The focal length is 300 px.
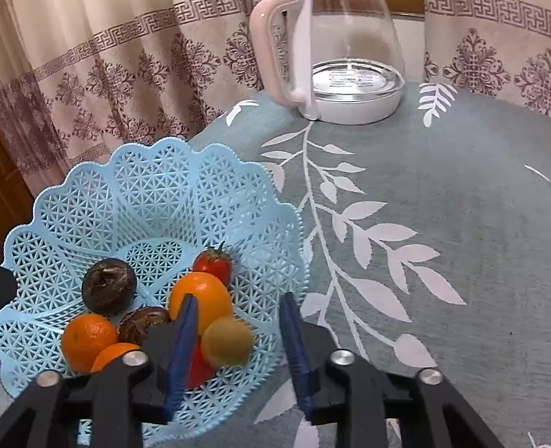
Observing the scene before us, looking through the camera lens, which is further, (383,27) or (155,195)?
(383,27)

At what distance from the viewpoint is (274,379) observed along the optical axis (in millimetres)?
153

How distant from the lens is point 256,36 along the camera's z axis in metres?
0.256

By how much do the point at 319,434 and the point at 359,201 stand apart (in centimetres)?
17.5

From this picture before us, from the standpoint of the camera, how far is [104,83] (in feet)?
2.417

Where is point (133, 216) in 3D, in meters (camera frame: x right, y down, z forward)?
(-0.117, -0.007, 0.227)

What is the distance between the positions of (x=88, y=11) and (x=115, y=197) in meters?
0.615

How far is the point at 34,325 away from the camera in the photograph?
149 millimetres

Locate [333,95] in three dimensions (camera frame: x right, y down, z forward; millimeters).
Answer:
(72, -150, 326)

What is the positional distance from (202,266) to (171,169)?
0.303 ft

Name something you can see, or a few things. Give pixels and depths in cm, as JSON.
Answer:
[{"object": "light-blue lattice basket", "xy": [145, 168], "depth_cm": 22.4}, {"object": "pink handle", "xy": [264, 44], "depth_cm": 26.1}, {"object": "brown kiwi", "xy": [227, 341], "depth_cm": 13.4}, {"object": "tomato", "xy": [213, 263], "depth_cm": 18.1}]

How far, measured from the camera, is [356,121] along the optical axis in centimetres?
33.0

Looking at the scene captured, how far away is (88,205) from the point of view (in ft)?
0.695

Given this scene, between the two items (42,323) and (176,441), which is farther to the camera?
(42,323)

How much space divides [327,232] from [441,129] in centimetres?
21.2

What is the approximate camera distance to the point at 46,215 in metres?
0.188

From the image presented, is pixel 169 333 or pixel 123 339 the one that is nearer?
pixel 169 333

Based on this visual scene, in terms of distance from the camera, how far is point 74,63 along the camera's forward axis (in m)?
0.657
